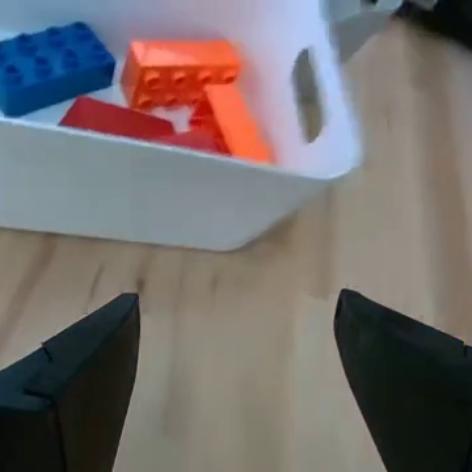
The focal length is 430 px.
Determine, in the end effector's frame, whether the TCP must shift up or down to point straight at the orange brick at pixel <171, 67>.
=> Shift up.
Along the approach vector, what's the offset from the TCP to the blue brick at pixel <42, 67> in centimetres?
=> Approx. 13.3 cm.
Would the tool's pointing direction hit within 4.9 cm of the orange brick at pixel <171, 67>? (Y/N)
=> N
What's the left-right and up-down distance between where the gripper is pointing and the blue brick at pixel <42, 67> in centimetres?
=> Slide 8.8 cm left and 6.4 cm up.
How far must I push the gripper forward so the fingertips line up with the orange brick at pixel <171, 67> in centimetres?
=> 15.2 cm along the approach axis.
